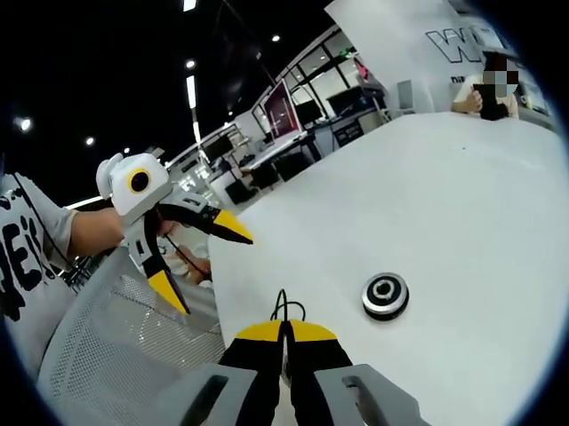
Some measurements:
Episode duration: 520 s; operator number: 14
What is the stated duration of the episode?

520 s

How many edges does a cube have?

Twelve edges

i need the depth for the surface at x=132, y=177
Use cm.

14.5 centimetres

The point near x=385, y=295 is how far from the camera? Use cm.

13.3 centimetres

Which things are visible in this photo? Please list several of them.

Grippers, a white table, a round metallic object, people, monitors, ceiling lights

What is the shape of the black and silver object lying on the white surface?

Round, like a disc

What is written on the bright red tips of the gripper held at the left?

The tips of the gripper at the left are yellow rather than red, and no writing is visible on them.

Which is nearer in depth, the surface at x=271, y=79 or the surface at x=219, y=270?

the surface at x=219, y=270

